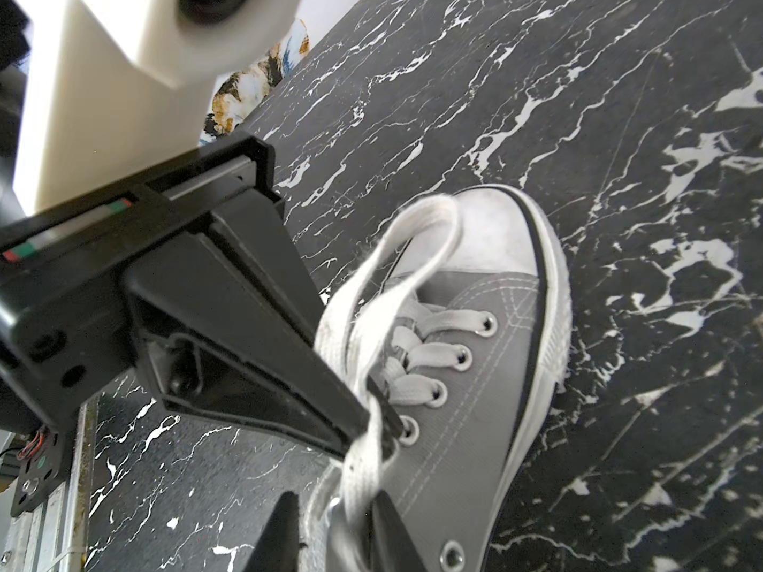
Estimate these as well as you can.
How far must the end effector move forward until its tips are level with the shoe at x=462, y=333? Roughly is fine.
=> Roughly 2 inches ahead of the tips.
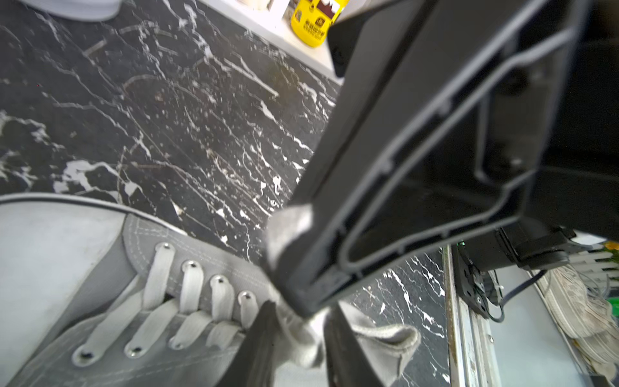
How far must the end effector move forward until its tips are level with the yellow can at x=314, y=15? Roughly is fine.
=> Roughly 15 inches ahead of the tips.
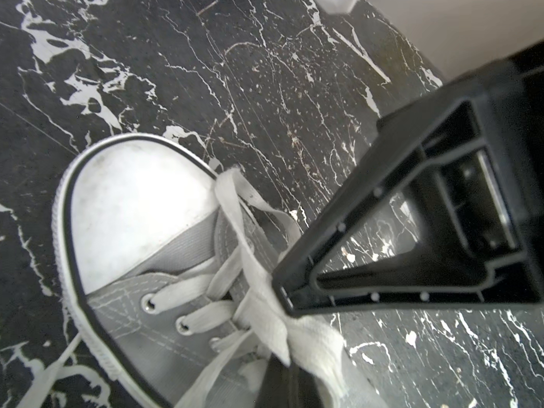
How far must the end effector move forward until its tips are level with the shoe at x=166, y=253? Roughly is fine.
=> Roughly 1 inch ahead of the tips.
